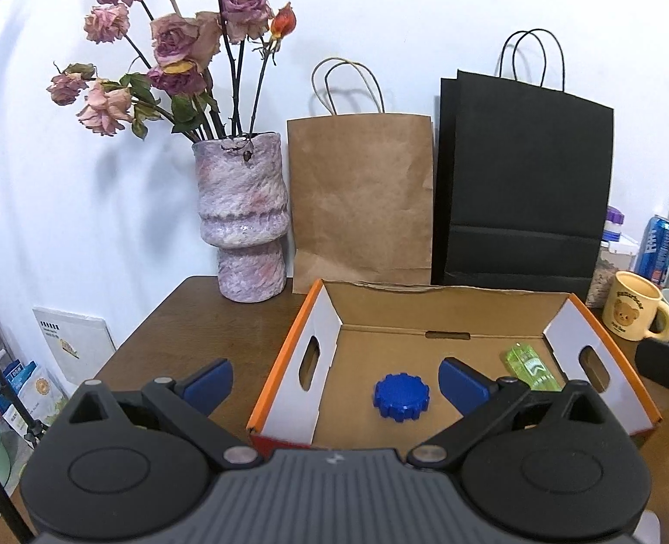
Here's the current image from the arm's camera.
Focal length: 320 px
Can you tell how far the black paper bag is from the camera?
About 35.6 centimetres
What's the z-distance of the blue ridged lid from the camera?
About 27.9 centimetres
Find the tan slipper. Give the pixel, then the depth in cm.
Not visible
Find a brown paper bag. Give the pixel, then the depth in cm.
(x=361, y=199), 43.6 centimetres
